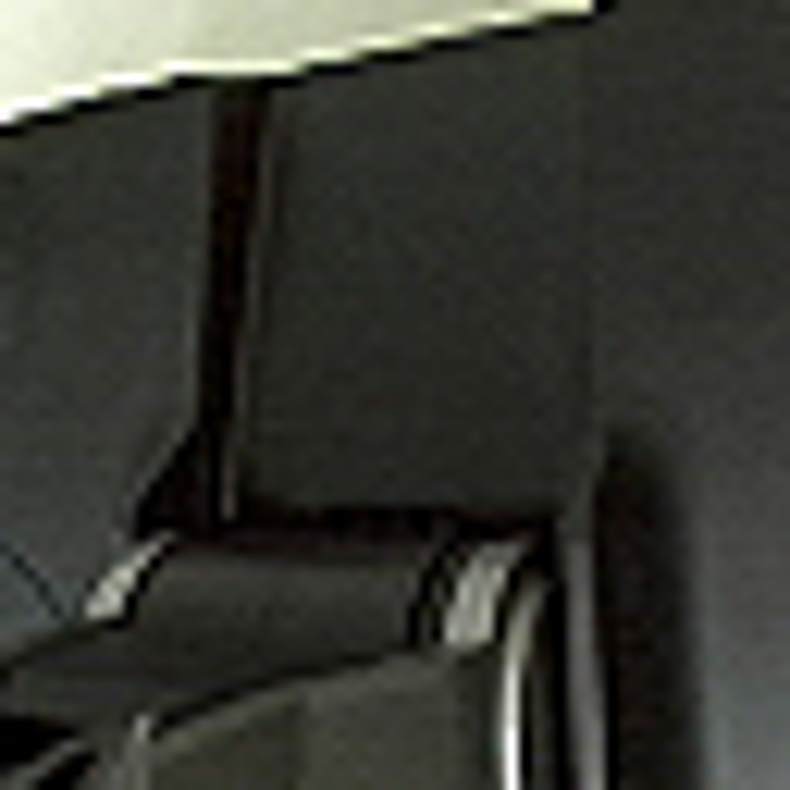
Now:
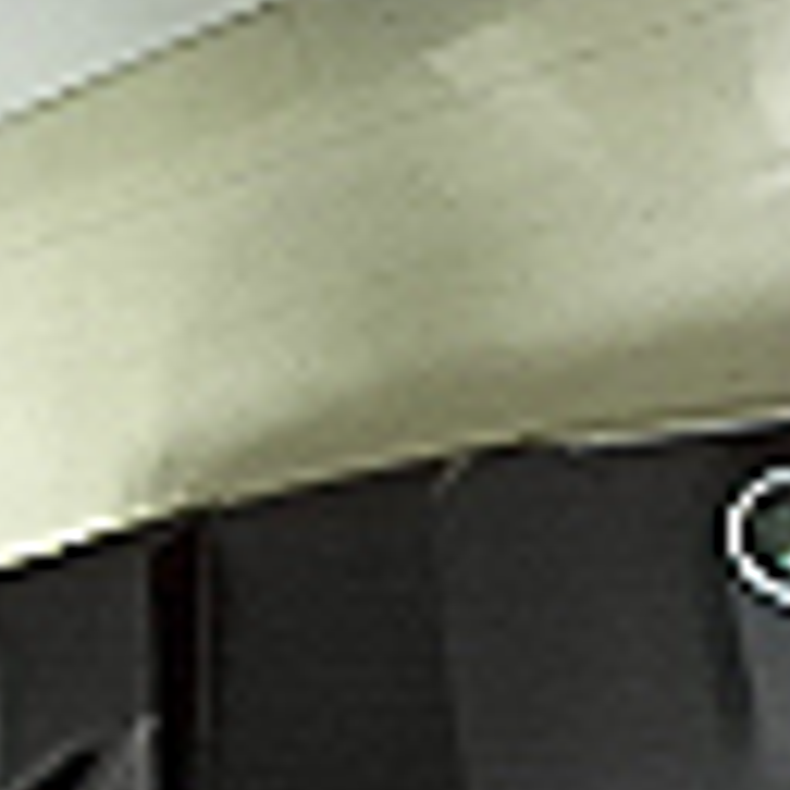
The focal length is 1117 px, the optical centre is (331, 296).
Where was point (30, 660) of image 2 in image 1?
[62, 212]
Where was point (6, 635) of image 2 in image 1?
[34, 184]
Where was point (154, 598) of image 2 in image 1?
[217, 146]
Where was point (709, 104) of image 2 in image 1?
out of view
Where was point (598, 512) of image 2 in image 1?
out of view
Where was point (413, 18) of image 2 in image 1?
out of view
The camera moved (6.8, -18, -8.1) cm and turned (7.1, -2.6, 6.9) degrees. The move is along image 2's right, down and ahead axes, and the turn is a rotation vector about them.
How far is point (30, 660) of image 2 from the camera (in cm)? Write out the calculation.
In image 1: (62, 212)
Lens distortion: small
Corrected for the turn = (62, 212) rotated by (-7.1, 2.6, -6.9) degrees = (115, 380)
Disparity in y = 380 - 660 = -280 px
Pixels from centre = 380 - 296 = 84 px
Depth = (focal length * move down - pixels from centre * move ahead) / disparity = (1117 * (-18) - 84 * (-8.1)) / (-280) = (-20106 - (-680.4)) / (-280) = -19425.6 / (-280) = 69.4 cm
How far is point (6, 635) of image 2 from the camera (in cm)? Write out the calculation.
In image 1: (34, 184)
Lens distortion: small
Corrected for the turn = (34, 184) rotated by (-7.1, 2.6, -6.9) degrees = (86, 356)
Disparity in y = 356 - 635 = -279 px
Pixels from centre = 356 - 296 = 60 px
Depth = (focal length * move down - pixels from centre * move ahead) / disparity = (1117 * (-18) - 60 * (-8.1)) / (-279) = (-20106 - (-486)) / (-279) = -19620 / (-279) = 70.3 cm
